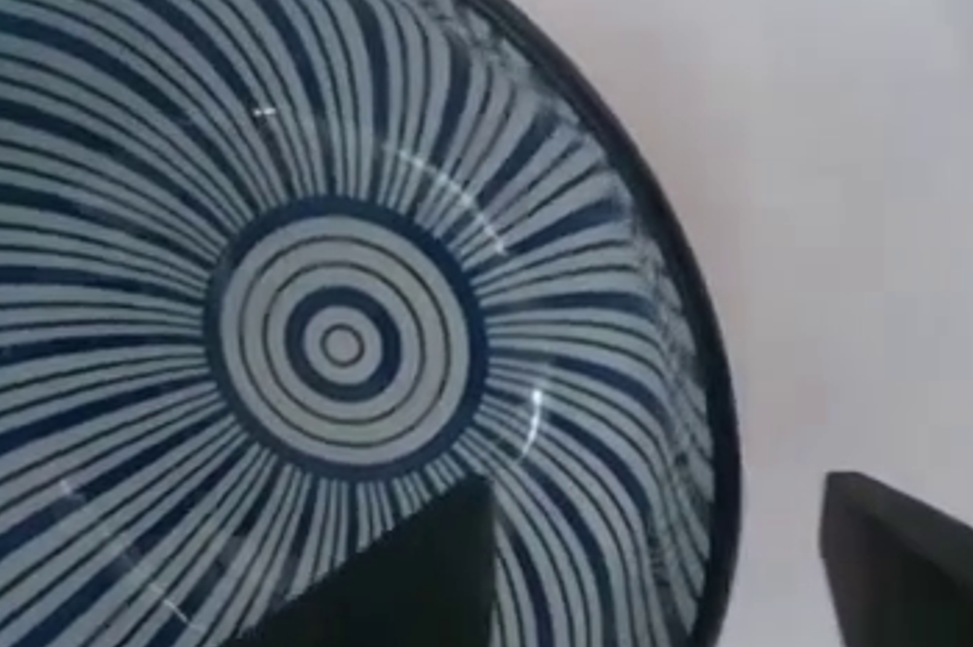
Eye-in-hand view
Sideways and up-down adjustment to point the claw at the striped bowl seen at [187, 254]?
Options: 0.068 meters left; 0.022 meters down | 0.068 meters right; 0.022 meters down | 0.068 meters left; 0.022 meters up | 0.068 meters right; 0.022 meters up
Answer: 0.068 meters left; 0.022 meters up
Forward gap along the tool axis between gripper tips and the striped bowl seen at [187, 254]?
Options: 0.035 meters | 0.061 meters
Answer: 0.035 meters
